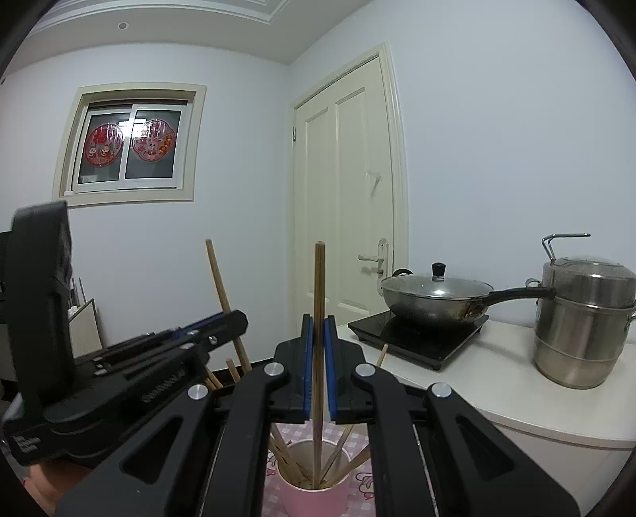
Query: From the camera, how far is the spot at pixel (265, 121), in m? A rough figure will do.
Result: 1.58
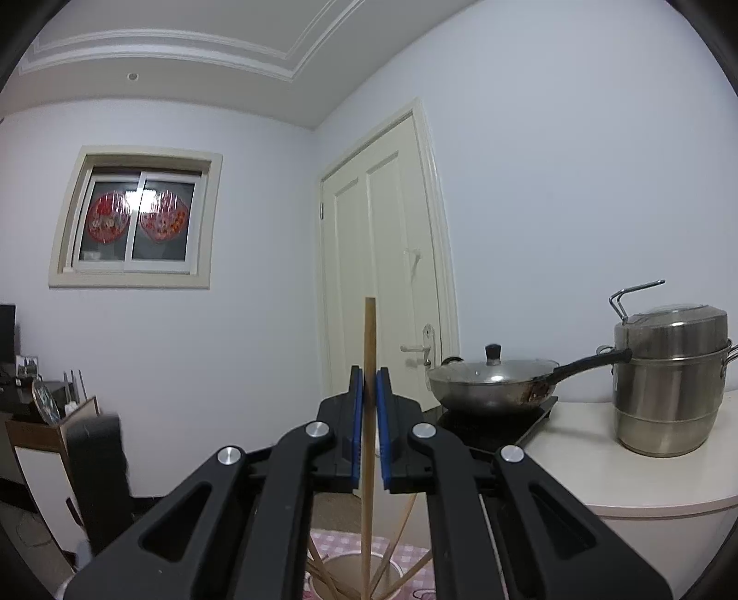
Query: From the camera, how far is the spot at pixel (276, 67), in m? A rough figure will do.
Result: 1.29
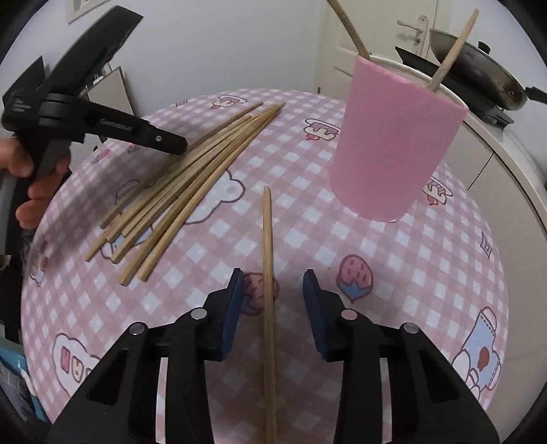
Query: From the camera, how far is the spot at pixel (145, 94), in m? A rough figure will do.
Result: 1.05
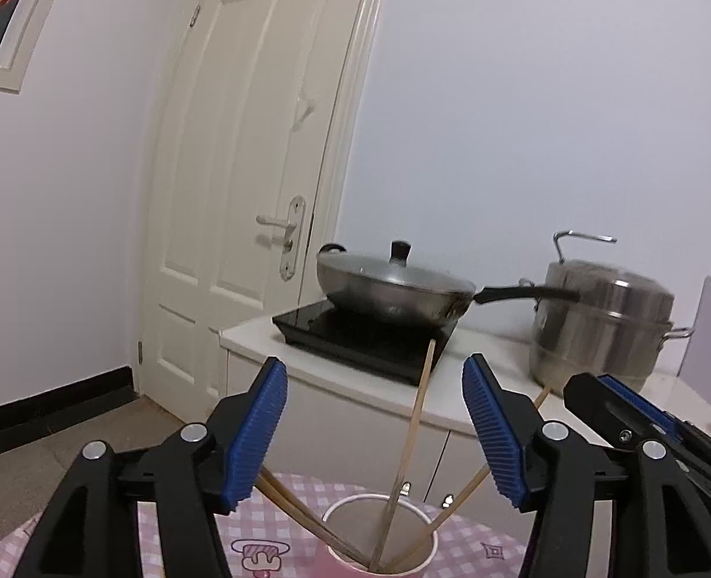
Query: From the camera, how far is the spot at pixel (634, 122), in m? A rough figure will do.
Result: 0.67
